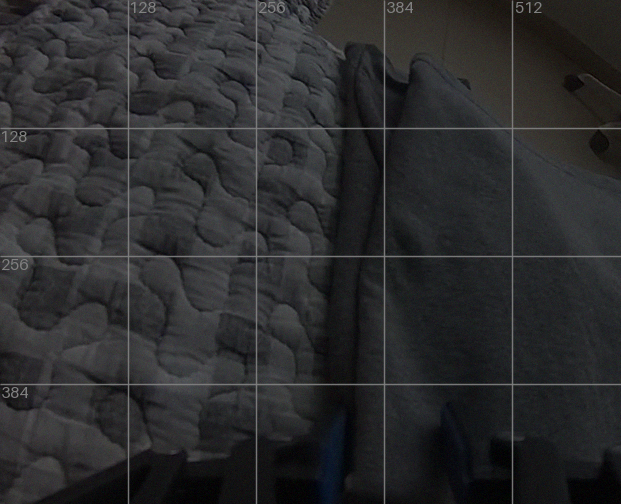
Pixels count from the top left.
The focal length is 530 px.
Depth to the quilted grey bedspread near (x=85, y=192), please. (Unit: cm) roughly 17.7 cm
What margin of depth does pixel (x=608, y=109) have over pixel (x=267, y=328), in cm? roughly 143.2 cm
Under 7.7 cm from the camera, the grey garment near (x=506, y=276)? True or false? false
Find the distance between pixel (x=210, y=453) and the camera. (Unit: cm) roughly 14.5 cm
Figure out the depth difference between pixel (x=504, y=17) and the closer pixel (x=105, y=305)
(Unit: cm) roughly 163.2 cm
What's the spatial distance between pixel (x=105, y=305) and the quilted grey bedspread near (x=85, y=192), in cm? roughly 4.6 cm
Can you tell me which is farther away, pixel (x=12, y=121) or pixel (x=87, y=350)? pixel (x=12, y=121)
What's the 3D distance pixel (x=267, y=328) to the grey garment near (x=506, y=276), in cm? roughly 9.2 cm
